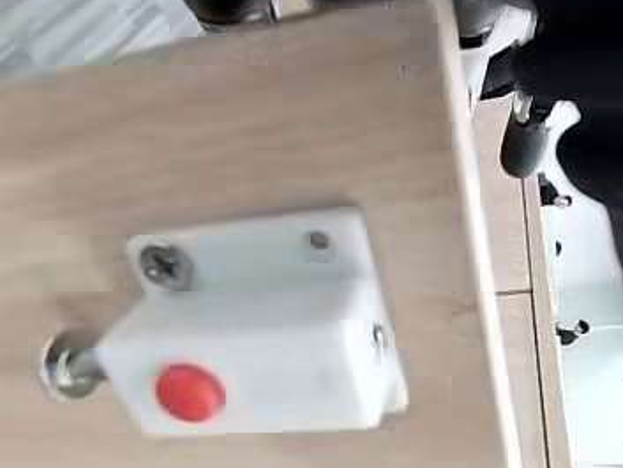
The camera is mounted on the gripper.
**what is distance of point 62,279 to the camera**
That's 4.8 in.

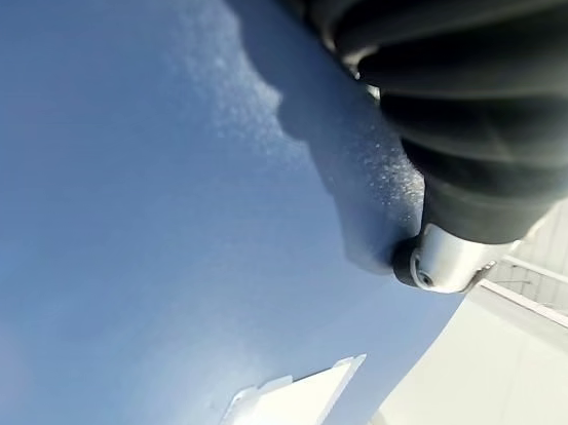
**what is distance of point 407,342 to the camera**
That's 6.6 in.

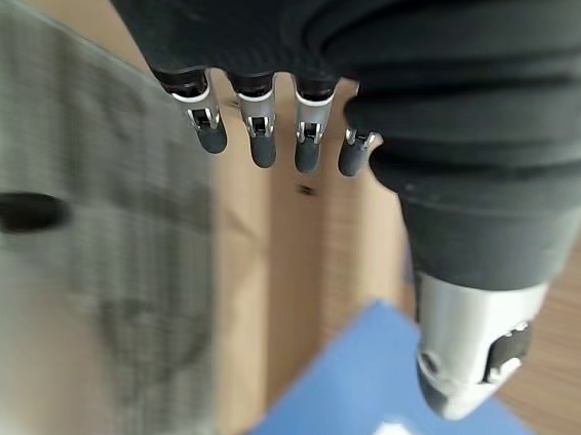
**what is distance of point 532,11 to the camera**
That's 1.6 in.

